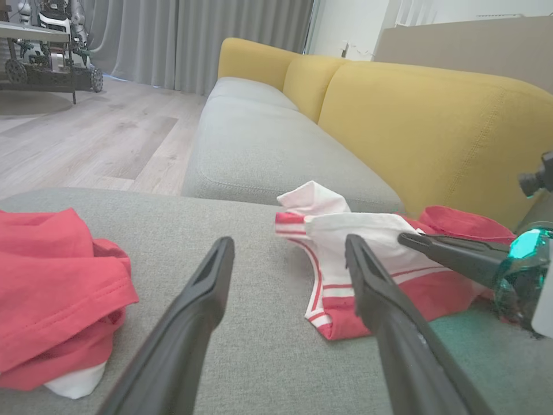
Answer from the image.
Locate a pale wood-plank floor and estimate the distance from the camera (feet). Answer: (63, 138), 5 ft
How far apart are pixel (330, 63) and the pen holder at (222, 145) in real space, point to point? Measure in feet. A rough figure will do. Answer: I can't see the pen holder here.
Depth to pixel (396, 27), please. Measure in feet. A rough figure will do. Answer: 5 ft, roughly.
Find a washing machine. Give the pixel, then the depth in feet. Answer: I don't see any washing machine in this image.
